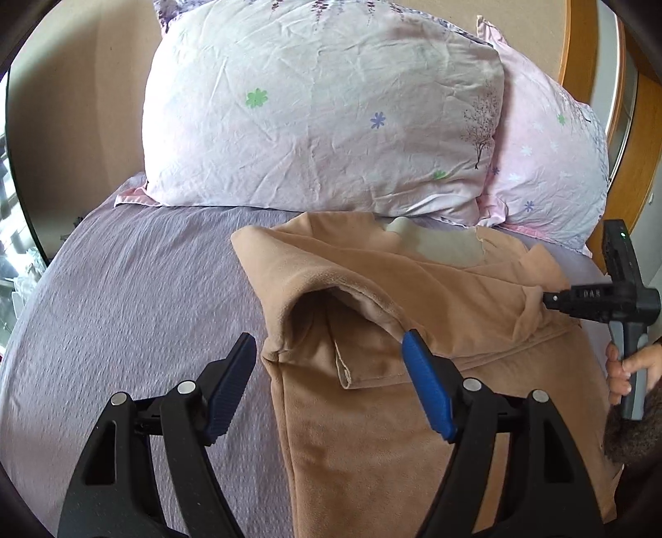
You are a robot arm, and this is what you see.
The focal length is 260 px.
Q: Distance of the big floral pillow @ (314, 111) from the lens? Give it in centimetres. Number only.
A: 22.8
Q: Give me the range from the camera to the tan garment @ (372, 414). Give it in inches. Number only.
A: 5.8
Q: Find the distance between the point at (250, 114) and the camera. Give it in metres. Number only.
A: 0.221
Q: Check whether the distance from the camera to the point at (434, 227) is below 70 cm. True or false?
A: True
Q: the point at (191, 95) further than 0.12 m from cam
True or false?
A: True
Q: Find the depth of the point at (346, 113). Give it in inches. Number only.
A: 9.2
